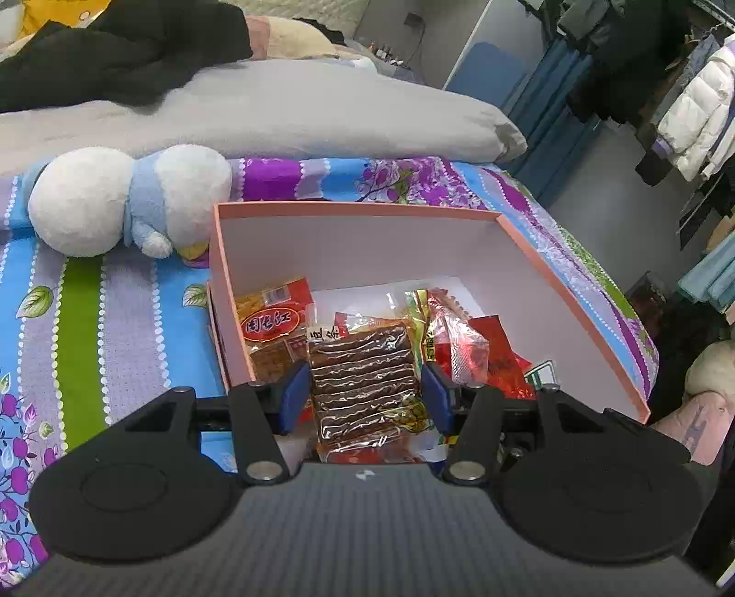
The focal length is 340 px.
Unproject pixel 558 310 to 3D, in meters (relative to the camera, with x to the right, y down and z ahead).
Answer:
(0.215, 0.025, 0.345)

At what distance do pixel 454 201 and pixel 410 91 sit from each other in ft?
1.33

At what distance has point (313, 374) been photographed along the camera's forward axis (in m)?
0.15

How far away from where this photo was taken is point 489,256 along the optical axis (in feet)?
1.38

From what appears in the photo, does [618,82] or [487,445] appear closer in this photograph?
[487,445]

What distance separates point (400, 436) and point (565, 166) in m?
2.38

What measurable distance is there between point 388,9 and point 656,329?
2232mm

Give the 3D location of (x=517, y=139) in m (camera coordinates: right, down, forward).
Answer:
(0.463, -0.462, 0.927)

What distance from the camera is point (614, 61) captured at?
82.6cm

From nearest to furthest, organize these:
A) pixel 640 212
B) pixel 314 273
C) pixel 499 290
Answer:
pixel 314 273 → pixel 499 290 → pixel 640 212

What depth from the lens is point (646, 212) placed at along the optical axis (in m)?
1.57

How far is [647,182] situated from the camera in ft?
4.02

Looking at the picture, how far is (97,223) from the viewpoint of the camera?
0.756 feet

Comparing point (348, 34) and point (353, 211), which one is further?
point (348, 34)

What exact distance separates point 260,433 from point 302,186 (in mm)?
401

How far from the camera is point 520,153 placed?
976 mm

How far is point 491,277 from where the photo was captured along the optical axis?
0.42m

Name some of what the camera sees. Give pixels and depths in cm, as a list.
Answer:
- grey duvet (276,110): 49.4 cm
- pink open box (528,306): 38.0 cm
